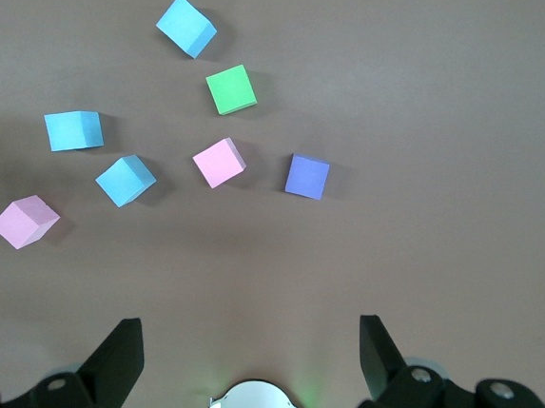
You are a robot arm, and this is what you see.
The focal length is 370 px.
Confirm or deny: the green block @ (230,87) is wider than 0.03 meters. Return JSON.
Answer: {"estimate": true}
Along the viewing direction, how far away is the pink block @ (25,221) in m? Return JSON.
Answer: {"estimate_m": 0.627}
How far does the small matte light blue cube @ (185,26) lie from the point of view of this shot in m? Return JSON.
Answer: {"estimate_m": 0.562}
